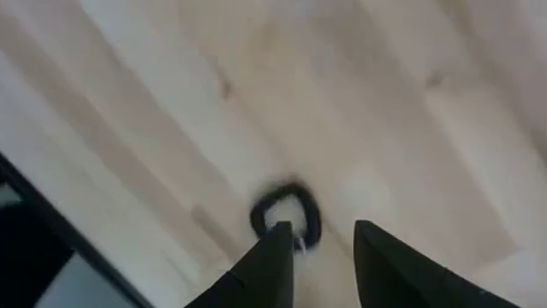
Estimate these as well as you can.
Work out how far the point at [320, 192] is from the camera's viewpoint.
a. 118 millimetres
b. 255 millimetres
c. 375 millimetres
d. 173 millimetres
b. 255 millimetres
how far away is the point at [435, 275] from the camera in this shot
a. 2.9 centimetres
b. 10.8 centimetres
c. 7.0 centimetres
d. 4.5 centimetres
c. 7.0 centimetres
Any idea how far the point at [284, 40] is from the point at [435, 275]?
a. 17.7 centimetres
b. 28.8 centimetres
a. 17.7 centimetres
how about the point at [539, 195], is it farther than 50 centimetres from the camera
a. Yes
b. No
b. No
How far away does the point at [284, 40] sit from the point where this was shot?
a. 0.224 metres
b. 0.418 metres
a. 0.224 metres
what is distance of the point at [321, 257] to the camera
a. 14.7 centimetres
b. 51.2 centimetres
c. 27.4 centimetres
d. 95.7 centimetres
c. 27.4 centimetres
